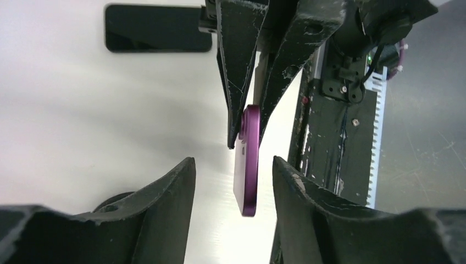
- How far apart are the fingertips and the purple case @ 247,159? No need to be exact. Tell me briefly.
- Around 12 millimetres to the purple case @ 247,159.
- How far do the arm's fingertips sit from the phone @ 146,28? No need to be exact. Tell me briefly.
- 280 millimetres in a straight line.
